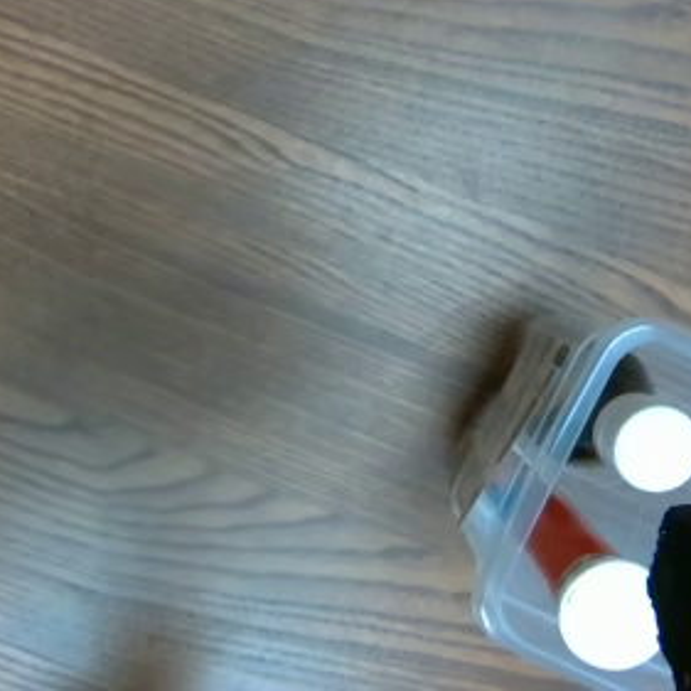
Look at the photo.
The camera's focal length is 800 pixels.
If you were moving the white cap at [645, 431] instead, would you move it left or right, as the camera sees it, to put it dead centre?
left
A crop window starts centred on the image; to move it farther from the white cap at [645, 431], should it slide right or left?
left
